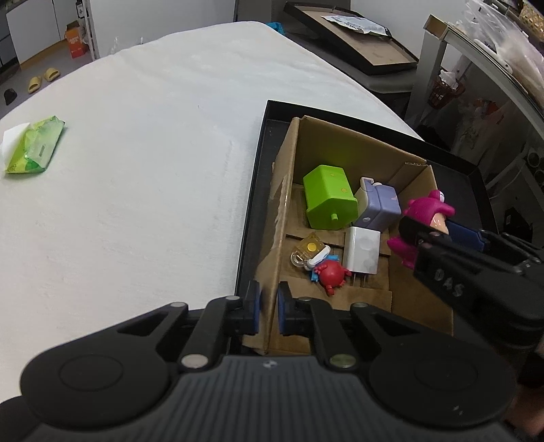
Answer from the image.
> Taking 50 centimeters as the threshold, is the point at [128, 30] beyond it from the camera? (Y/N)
Y
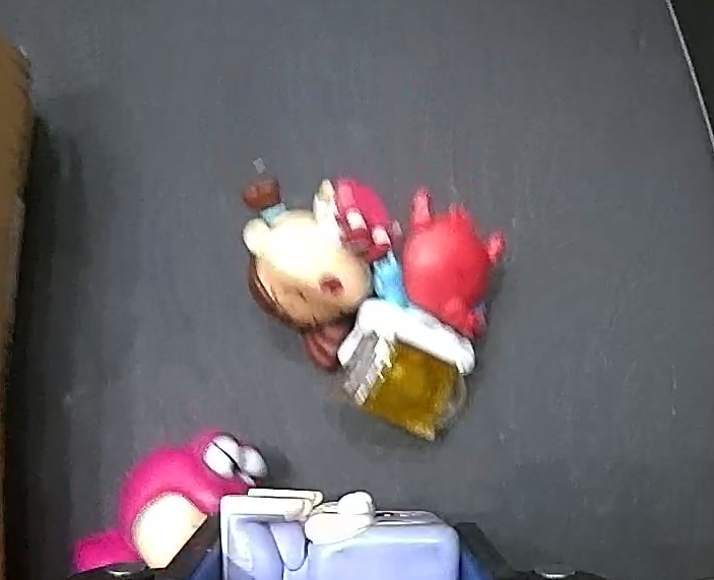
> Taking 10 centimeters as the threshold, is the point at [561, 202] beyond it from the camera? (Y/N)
Y
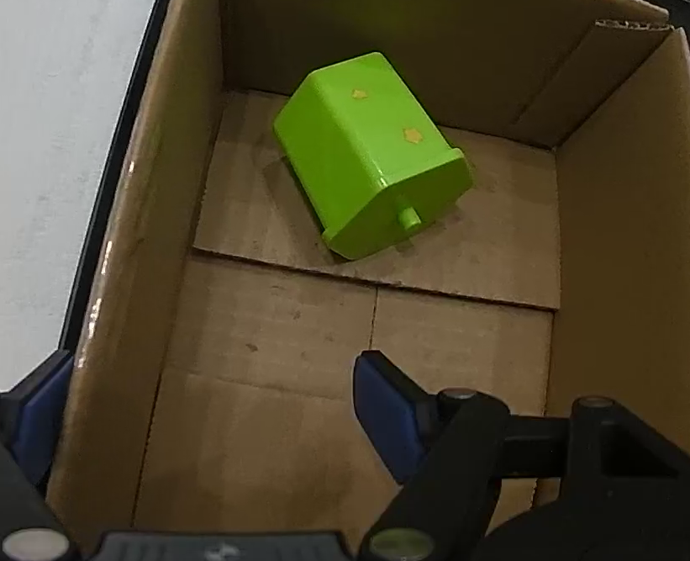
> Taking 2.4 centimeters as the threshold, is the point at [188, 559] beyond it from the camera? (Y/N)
Y
